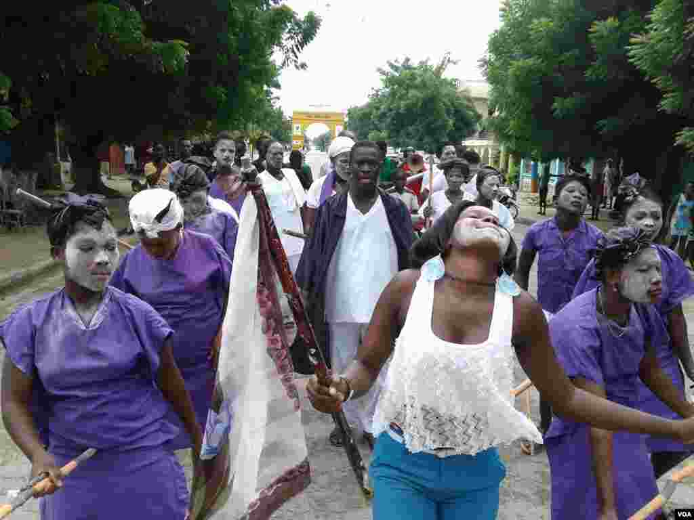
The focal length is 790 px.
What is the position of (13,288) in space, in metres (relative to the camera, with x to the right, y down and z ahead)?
(-4.72, 0.40, 11.20)

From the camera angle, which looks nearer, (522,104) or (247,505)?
(247,505)

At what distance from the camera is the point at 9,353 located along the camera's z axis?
2732 millimetres

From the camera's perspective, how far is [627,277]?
11.0 ft

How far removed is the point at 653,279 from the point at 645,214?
1352 millimetres

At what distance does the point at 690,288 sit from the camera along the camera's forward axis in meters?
4.04

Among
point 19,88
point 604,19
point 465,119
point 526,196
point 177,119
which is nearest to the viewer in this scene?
point 19,88

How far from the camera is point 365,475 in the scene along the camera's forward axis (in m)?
4.43

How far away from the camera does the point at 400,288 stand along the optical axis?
9.14 ft

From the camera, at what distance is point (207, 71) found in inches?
827

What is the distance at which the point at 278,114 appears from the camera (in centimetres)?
7681

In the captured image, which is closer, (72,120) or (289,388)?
(289,388)

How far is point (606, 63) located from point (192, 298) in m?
15.4

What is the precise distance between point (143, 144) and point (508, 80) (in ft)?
46.1

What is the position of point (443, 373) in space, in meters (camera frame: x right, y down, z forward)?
(0.31, 0.37, 2.56)

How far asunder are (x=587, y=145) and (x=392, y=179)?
9.71 meters

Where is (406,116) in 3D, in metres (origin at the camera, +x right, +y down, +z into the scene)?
(3.55, -8.63, 47.44)

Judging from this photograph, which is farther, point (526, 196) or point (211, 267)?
point (526, 196)

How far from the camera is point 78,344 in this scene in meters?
2.74

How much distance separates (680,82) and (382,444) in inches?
466

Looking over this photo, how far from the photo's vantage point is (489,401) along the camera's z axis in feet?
8.46

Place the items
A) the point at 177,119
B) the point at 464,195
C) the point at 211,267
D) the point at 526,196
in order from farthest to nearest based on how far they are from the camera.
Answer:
the point at 526,196 → the point at 177,119 → the point at 464,195 → the point at 211,267

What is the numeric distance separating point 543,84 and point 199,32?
8.69 meters
